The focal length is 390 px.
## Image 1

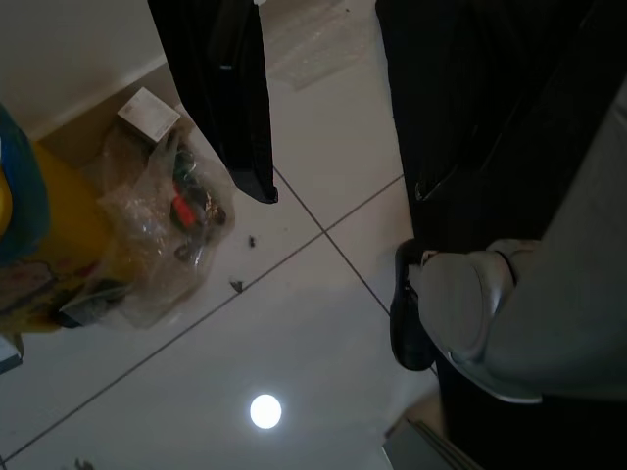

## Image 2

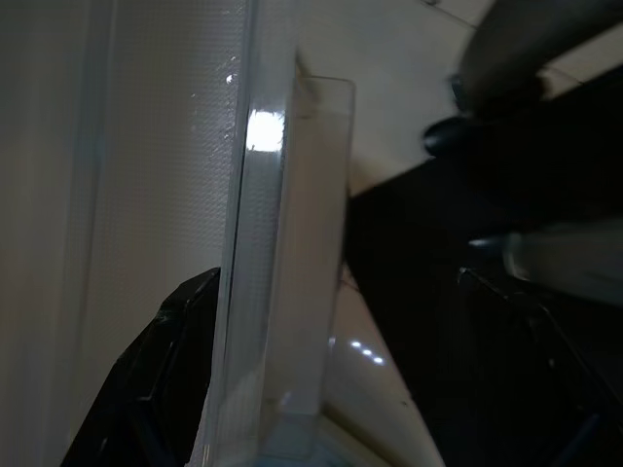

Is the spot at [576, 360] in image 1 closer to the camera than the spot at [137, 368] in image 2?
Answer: no
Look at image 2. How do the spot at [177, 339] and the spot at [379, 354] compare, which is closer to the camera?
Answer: spot at [177, 339]
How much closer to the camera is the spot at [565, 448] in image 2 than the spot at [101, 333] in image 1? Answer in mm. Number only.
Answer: 470
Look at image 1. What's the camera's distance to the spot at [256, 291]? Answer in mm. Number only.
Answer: 571
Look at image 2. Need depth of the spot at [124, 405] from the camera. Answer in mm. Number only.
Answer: 67
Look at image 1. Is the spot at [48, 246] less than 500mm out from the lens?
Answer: yes
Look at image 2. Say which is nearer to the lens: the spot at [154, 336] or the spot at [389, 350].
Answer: spot at [154, 336]
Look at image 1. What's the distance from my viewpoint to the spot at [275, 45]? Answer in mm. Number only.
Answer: 636
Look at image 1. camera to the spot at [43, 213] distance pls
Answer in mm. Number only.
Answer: 325
